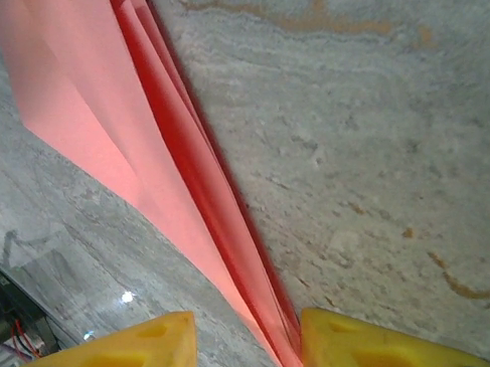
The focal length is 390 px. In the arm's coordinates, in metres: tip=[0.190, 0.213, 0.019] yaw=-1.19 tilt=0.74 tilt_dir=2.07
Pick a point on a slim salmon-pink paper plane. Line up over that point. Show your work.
Slim salmon-pink paper plane: pixel (99, 88)
Spot straight below the gripper: (269, 311)
Offset right in the image ≈ -0.060 m
Offset up in the image ≈ 0.046 m
Image right, in the arm's axes = (cos(yaw), sin(yaw)) = (cos(-1.19), sin(-1.19)) = (0.372, -0.928)
Image up, in the arm's axes = (-sin(yaw), cos(yaw)) = (0.928, 0.372)
Move = offset right × image right + offset up × image up = -0.060 × (0.372, -0.928) + 0.046 × (0.928, 0.372) = (0.020, 0.073) m
New position = tip + move = (0.190, 0.213) + (0.020, 0.073) = (0.210, 0.286) m
Length of the move = √(0.020² + 0.073²) = 0.076 m
Already lined up (within 0.02 m)? 0.076 ≥ 0.02, so no
